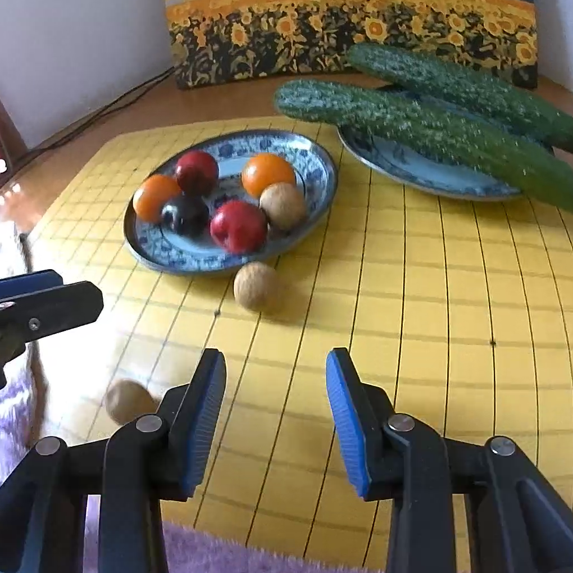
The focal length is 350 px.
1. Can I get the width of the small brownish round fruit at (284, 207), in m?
0.023 m.
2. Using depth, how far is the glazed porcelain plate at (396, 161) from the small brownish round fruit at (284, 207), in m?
0.102 m.
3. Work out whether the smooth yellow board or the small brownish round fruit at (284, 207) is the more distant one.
The small brownish round fruit.
